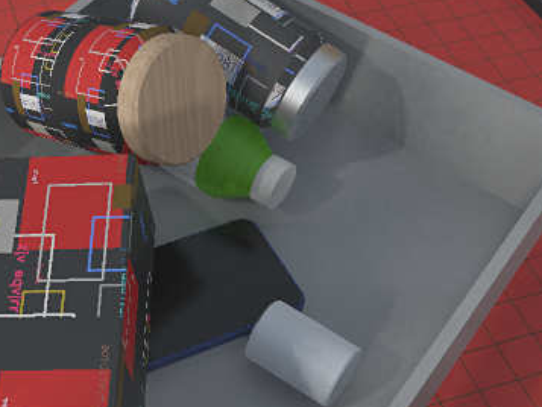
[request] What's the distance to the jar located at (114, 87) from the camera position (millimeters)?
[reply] ~508 millimeters
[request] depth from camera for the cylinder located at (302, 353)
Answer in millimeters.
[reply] ~518 millimeters
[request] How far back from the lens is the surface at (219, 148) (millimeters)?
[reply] ~589 millimeters
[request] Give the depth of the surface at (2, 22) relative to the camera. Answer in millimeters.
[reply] ~717 millimeters
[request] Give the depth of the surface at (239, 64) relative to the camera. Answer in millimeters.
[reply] ~578 millimeters
